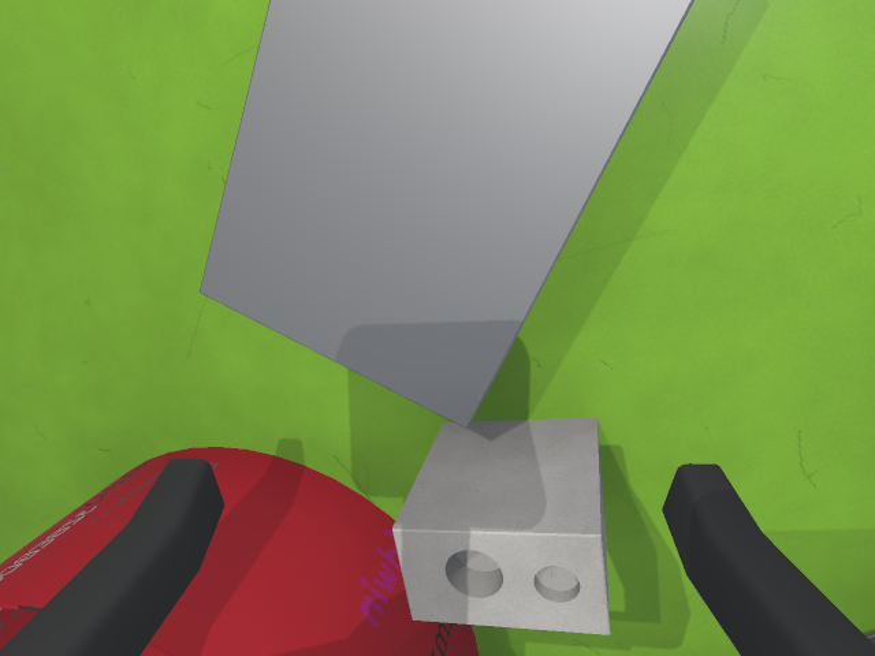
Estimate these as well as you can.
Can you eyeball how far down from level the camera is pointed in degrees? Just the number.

66

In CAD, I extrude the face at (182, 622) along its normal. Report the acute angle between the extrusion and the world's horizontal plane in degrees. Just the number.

0

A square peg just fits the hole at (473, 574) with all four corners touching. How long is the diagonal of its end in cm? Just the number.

1.7

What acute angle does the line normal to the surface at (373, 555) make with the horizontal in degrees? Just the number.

1

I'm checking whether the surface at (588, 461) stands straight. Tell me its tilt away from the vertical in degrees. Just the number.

0

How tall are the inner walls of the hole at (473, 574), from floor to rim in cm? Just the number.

1.1

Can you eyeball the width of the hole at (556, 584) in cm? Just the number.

1.3

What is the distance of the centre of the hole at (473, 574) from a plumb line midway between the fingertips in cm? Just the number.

4.9

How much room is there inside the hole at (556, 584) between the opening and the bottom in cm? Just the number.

0.4

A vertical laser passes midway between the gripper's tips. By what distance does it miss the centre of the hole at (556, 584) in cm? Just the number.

5.4

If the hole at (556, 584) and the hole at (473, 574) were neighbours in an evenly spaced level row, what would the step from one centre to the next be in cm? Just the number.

2.4

